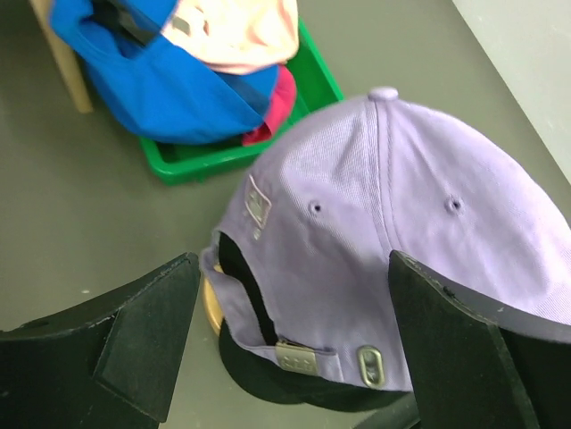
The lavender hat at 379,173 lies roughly 6.0 centimetres from the fingertips.
